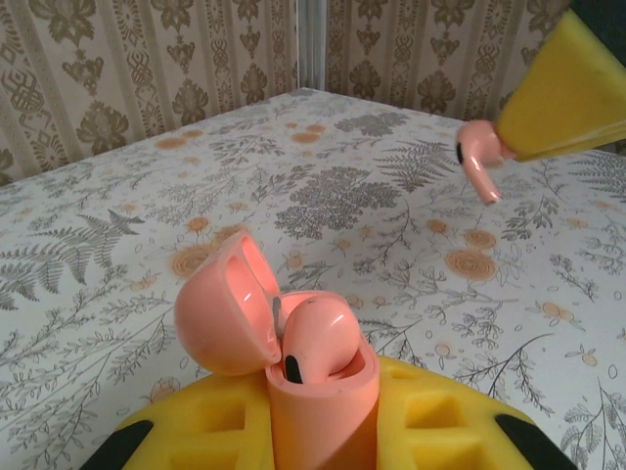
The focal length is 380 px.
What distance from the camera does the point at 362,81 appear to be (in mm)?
729

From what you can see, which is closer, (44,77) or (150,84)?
(44,77)

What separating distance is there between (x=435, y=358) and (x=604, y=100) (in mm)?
174

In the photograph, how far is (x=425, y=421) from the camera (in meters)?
0.069

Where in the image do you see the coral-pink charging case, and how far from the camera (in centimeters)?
[315, 410], 6.2 centimeters

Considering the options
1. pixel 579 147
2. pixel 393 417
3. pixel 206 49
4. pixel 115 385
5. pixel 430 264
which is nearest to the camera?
pixel 393 417

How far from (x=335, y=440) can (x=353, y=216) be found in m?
0.308

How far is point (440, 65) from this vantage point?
0.631 metres

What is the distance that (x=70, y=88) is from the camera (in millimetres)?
442

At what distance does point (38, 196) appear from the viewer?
0.391 metres

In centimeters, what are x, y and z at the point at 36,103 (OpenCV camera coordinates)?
(-31.1, -14.7, 42.0)

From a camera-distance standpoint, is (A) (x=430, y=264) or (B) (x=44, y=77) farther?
(B) (x=44, y=77)

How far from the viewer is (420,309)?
26.6 centimetres

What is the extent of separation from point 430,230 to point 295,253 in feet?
0.415

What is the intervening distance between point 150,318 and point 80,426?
7.5 cm

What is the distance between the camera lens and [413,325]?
0.838 ft

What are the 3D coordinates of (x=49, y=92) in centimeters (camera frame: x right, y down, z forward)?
(-30.2, -16.2, 42.6)

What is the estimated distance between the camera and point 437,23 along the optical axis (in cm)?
60.4
